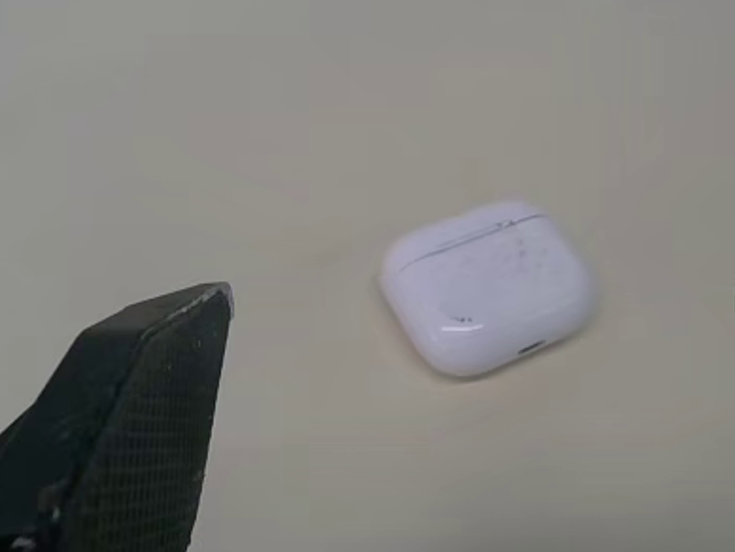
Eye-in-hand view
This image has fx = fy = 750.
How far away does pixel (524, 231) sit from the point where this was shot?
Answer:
About 199 mm.
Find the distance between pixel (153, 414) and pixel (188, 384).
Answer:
About 11 mm.
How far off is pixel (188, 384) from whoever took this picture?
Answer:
About 86 mm.
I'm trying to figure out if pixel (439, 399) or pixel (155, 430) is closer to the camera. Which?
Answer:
Pixel (155, 430).
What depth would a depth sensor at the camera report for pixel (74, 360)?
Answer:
About 74 mm.
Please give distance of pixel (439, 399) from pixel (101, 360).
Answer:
About 115 mm.
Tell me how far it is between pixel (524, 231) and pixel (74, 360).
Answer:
About 145 mm.
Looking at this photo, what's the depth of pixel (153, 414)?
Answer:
About 75 mm.
